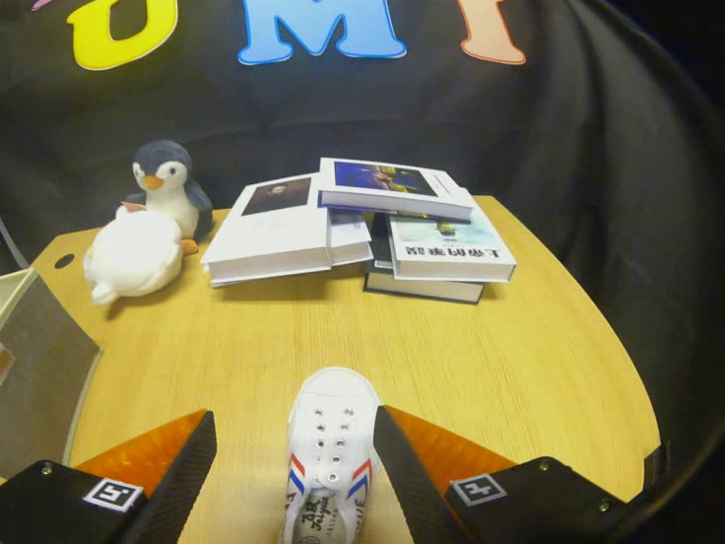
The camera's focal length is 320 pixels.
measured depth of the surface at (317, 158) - 0.697 m
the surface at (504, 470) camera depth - 0.077 m
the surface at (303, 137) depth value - 0.659 m
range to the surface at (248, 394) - 0.308 m
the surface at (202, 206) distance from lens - 0.485 m
